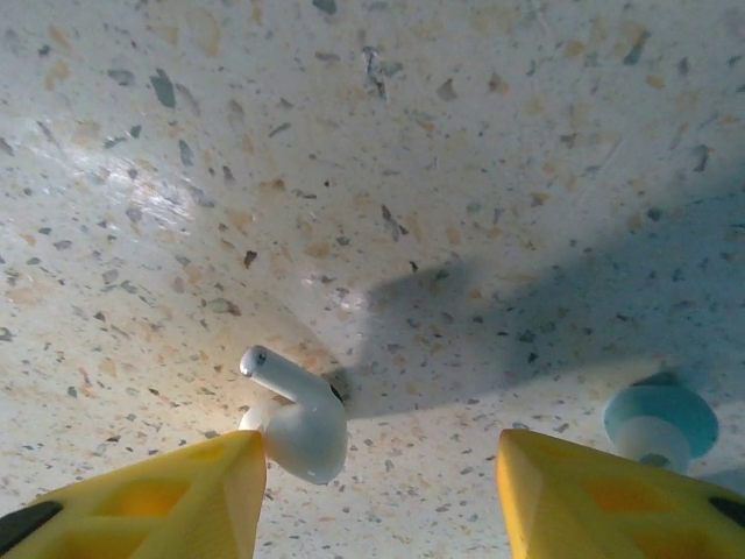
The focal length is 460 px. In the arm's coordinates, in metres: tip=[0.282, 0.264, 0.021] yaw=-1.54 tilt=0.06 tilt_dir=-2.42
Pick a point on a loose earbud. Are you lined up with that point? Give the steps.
Loose earbud: pixel (297, 423)
Spot straight below the gripper: (378, 416)
Error right in the image ≈ -0.016 m
Error up in the image ≈ 0.010 m
Image right, in the arm's axes = (cos(yaw), sin(yaw)) = (cos(-1.54), sin(-1.54)) = (0.031, -1.000)
Image up, in the arm's axes = (-sin(yaw), cos(yaw)) = (1.000, 0.031)
Move = error right · image right + error up · image up = -0.016 · (0.031, -1.000) + 0.010 · (1.000, 0.031) = (0.010, 0.016) m
Target = tip + move = (0.282, 0.264) + (0.010, 0.016) = (0.292, 0.280) m
Length of the move = √(0.010² + 0.016²) = 0.019 m
Lined up (within 0.02 m)? 0.019 < 0.02, so yes
